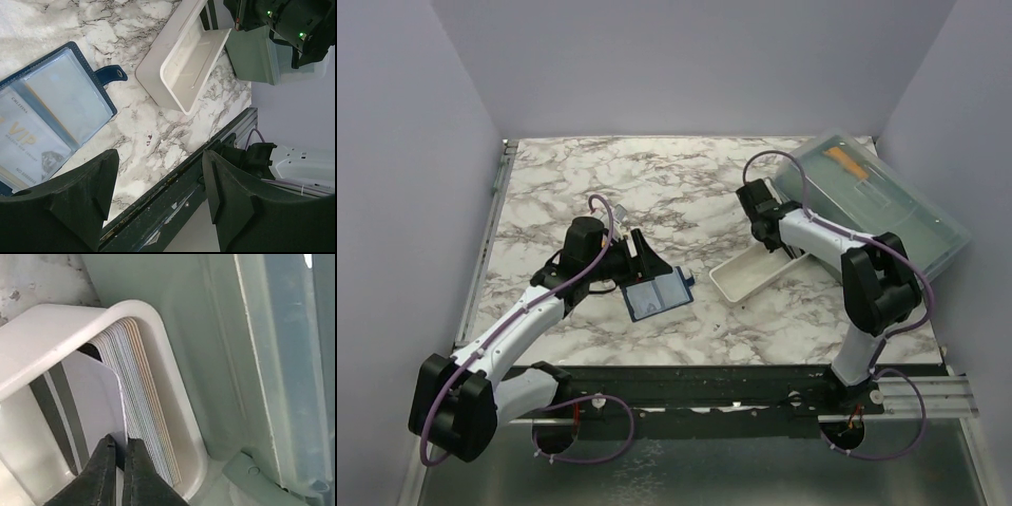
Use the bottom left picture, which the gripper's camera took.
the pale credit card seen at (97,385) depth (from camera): 13.7 centimetres.
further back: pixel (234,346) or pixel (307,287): Pixel (234,346).
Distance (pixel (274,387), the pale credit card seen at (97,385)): 5.7 centimetres.
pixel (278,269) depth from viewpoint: 9.3 centimetres.
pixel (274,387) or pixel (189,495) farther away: Pixel (189,495).
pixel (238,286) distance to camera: 9.8 centimetres.
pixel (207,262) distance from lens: 10.9 centimetres.
